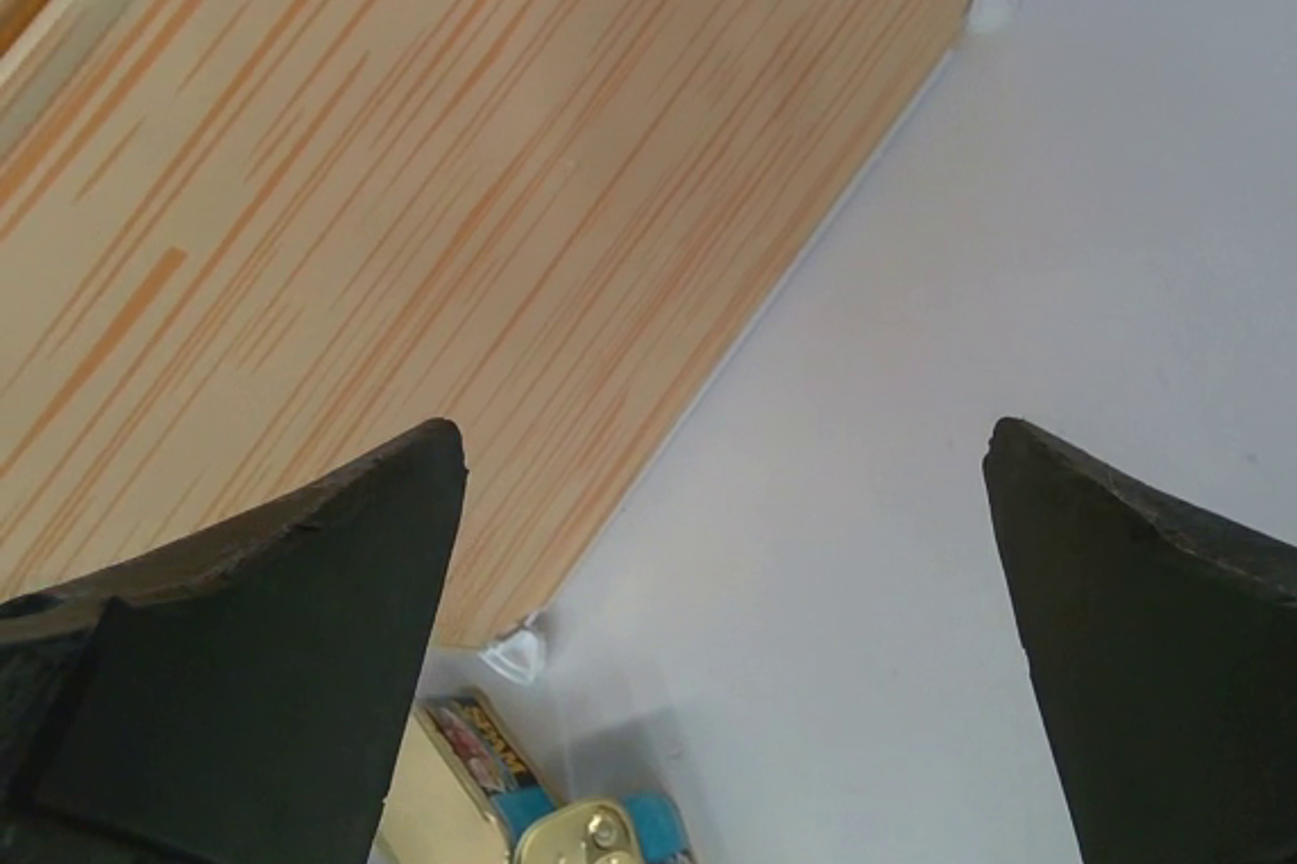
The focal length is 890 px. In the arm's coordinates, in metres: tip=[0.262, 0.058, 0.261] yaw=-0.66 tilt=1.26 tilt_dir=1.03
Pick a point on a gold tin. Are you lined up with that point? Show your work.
Gold tin: pixel (581, 844)
Going straight down, the gripper lands at: (932, 569)
Offset right in the image ≈ -0.137 m
Offset up in the image ≈ -0.105 m
Image right, in the arm's axes = (cos(yaw), sin(yaw)) = (cos(-0.66), sin(-0.66)) = (0.790, -0.613)
Image up, in the arm's axes = (-sin(yaw), cos(yaw)) = (0.613, 0.790)
Move = offset right × image right + offset up × image up = -0.137 × (0.790, -0.613) + (-0.105) × (0.613, 0.790) = (-0.173, 0.001) m
New position = tip + move = (0.262, 0.058) + (-0.173, 0.001) = (0.089, 0.059) m
Distance to move = √((-0.173)² + 0.001²) = 0.173 m
Lined up (within 0.02 m)? 0.173 ≥ 0.02, so no
